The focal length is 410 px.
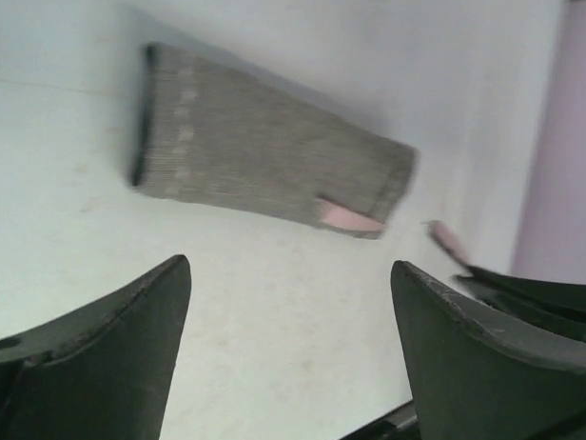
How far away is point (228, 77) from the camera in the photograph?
0.793ft

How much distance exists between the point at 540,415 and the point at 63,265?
0.230m

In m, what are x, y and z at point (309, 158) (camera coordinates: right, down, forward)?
(0.012, -0.046, 0.309)

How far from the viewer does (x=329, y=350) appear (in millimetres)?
414

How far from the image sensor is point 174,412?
0.965 ft

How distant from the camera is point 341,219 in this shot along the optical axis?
14.06 inches

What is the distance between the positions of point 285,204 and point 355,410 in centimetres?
30.1

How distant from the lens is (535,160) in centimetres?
76.2

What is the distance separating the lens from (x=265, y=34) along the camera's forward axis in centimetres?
28.7

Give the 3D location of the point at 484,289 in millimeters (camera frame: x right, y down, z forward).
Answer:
(139, 50, 295)

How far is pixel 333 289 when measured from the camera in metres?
0.397

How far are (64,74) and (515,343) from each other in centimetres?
22.7

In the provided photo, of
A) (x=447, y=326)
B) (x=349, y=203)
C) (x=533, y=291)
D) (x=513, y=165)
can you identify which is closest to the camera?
(x=447, y=326)

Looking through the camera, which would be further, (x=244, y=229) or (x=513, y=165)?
(x=513, y=165)

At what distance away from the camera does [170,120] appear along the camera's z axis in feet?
0.710

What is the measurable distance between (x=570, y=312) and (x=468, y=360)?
0.203 m

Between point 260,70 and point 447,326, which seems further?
point 260,70

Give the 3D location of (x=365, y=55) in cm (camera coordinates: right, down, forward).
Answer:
(6.6, -14.8, 36.7)

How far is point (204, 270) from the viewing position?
289mm

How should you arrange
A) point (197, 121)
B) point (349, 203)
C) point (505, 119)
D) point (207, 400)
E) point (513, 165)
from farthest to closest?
point (513, 165) > point (505, 119) > point (349, 203) > point (207, 400) > point (197, 121)

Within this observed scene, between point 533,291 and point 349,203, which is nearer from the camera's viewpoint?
point 533,291

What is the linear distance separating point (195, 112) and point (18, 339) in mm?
171

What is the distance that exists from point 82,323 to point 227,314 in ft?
0.756
